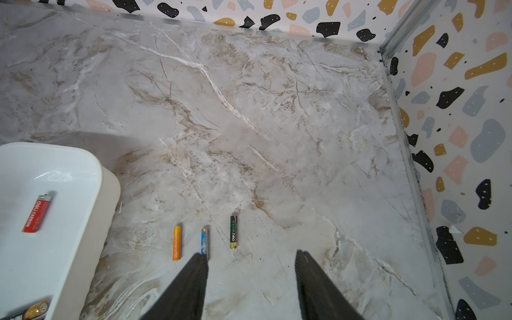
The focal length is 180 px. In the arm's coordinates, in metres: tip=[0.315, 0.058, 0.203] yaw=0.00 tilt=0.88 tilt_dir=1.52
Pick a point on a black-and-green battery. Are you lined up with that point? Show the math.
Black-and-green battery: at (233, 217)
Going straight down, the gripper lands at: (245, 250)
Gap right in the image: about -0.020 m
Gap up in the image: about 0.044 m
Image right, in the arm's axes = (cos(yaw), sin(yaw)) = (cos(0.00), sin(0.00)) = (1.000, 0.000)
Image up, in the arm's axes = (-sin(yaw), cos(yaw)) = (0.000, 1.000)
Move = gap right * image right + gap up * image up = -0.020 * (1.000, 0.000) + 0.044 * (0.000, 1.000) = (-0.020, 0.044) m
Goal = tip + move = (0.315, 0.058) + (-0.020, 0.044) = (0.295, 0.102) m
Length of the move = sqrt((-0.020)^2 + 0.044^2) = 0.048 m
Lined up (within 0.02 m)? 0.048 >= 0.02, so no
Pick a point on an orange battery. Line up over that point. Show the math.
Orange battery: at (176, 246)
Going straight down, the gripper lands at: (245, 250)
Gap right in the image: about -0.099 m
Gap up in the image: about 0.006 m
Image right, in the arm's axes = (cos(yaw), sin(yaw)) = (cos(0.00), sin(0.00)) = (1.000, 0.000)
Image up, in the arm's axes = (-sin(yaw), cos(yaw)) = (0.000, 1.000)
Move = gap right * image right + gap up * image up = -0.099 * (1.000, 0.000) + 0.006 * (0.000, 1.000) = (-0.099, 0.006) m
Goal = tip + move = (0.315, 0.058) + (-0.099, 0.006) = (0.216, 0.064) m
Length of the move = sqrt((-0.099)^2 + 0.006^2) = 0.099 m
Lined up before the move (within 0.02 m)? 0.099 >= 0.02, so no
